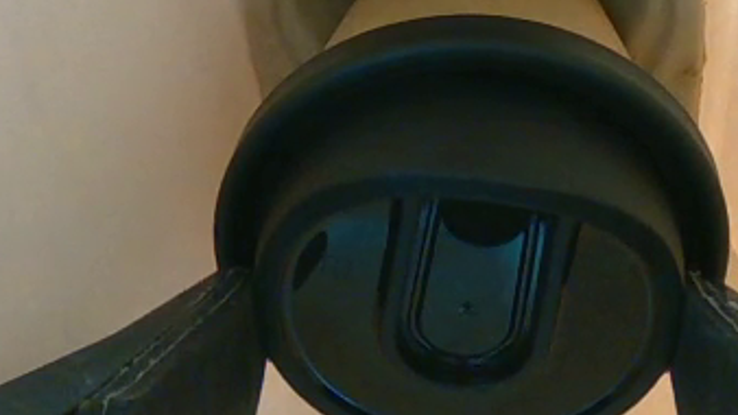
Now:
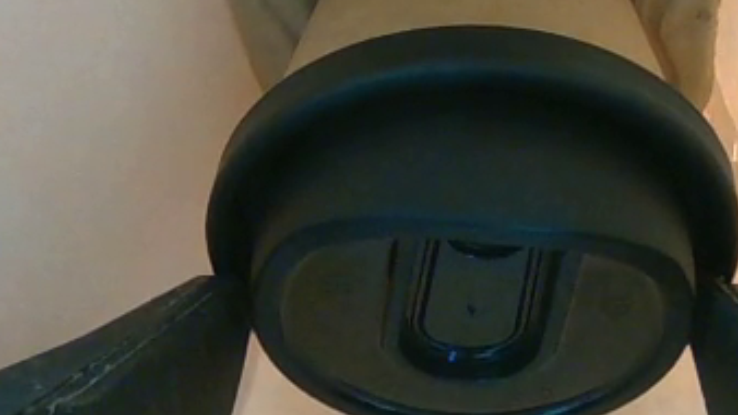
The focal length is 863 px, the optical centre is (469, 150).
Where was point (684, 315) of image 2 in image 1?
moved
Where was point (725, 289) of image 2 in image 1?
on the gripper
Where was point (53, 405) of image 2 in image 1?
on the gripper
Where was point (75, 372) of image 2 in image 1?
on the gripper
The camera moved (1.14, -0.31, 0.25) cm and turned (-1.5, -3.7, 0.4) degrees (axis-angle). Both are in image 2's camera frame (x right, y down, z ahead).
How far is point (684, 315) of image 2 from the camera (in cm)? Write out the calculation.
Match in image 1: it moved, so can't triangulate
Depth by eye ≈ 13.1 cm
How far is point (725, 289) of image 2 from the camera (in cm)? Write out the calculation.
Match in image 1: it moves with the camera, so can't triangulate
Depth by eye ≈ 13.4 cm
